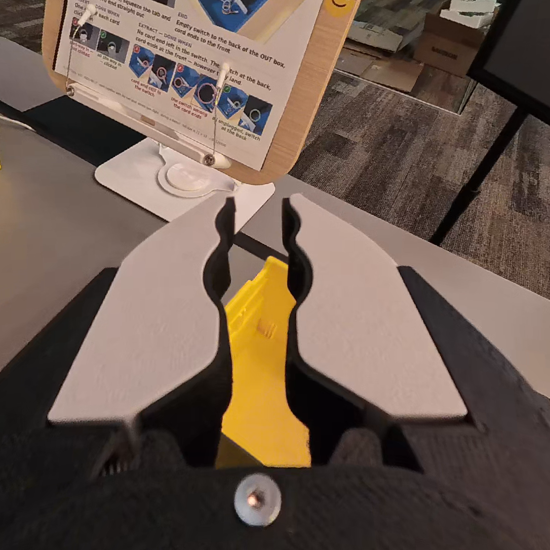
Compare the point at column 415, row 98 with the point at column 253, row 404: which one is closer to the camera? -> the point at column 253, row 404
the depth at the point at column 13, row 62? -> 26.8 inches
Relative to the camera, is the point at column 448, row 63 nearer than the point at column 84, row 94? -> no
What distance separates the point at column 415, row 98 from the point at column 456, row 345? -> 114.6 inches
I'd like the distance from the camera to the point at column 456, row 345. -> 3.1 inches
Camera distance of the point at column 531, row 46? -> 26.2 inches
Distance, the point at column 531, row 46 to the point at column 84, row 94? -> 29.1 inches
